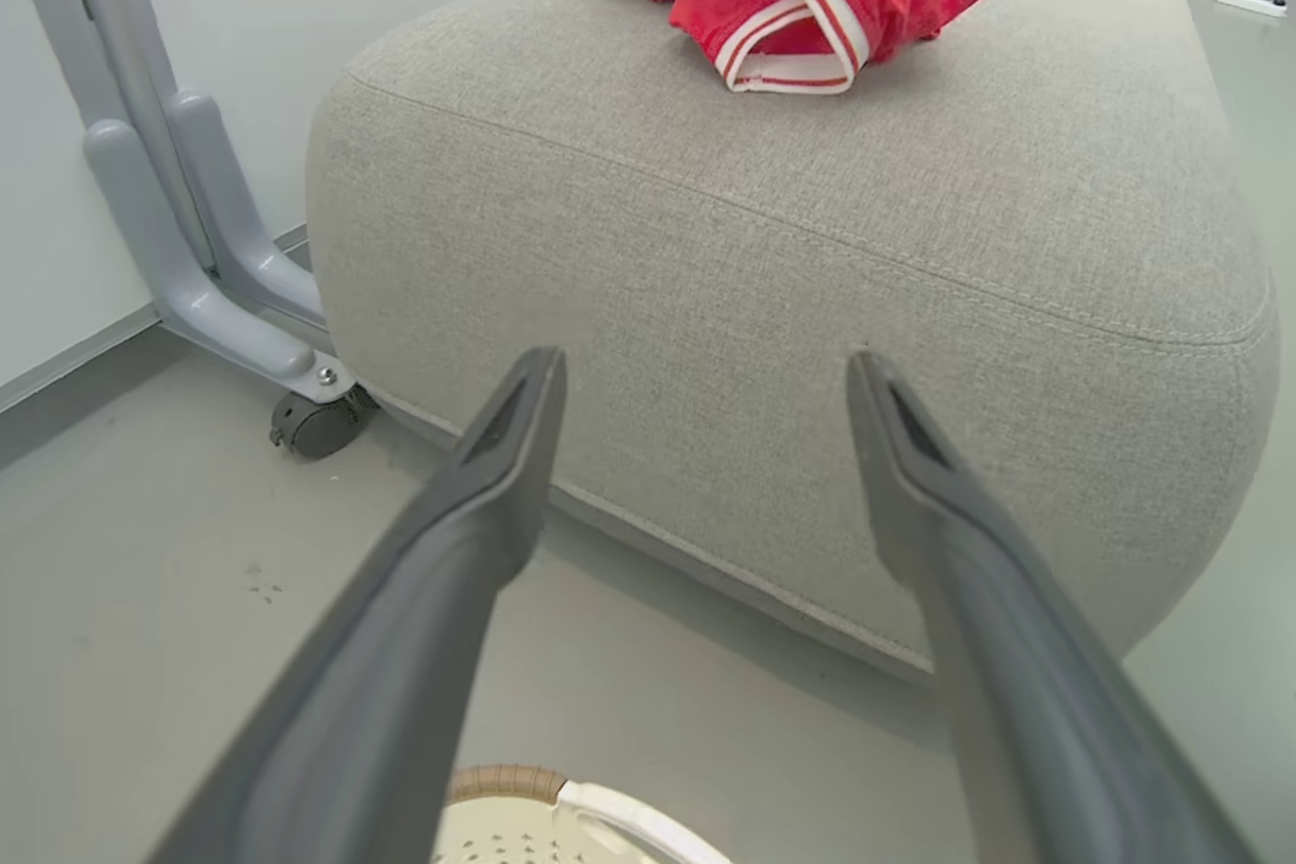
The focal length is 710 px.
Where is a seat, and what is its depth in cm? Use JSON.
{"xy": [762, 299], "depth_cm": 32.0}
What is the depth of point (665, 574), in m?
0.536
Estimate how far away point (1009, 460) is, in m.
0.298
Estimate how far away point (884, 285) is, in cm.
30.5
